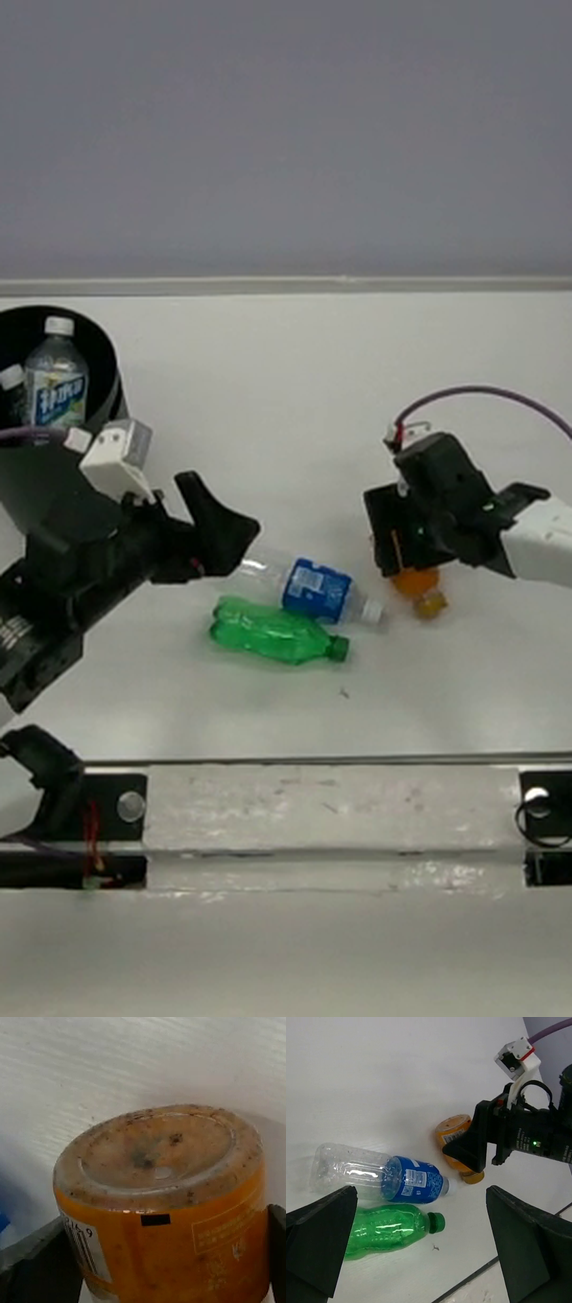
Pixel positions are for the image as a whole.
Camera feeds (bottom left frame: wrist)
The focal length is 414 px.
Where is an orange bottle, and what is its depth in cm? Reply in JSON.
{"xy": [170, 1253], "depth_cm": 11.0}
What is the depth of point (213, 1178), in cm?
11.1
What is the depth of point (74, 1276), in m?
0.127
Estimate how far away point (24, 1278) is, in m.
0.091
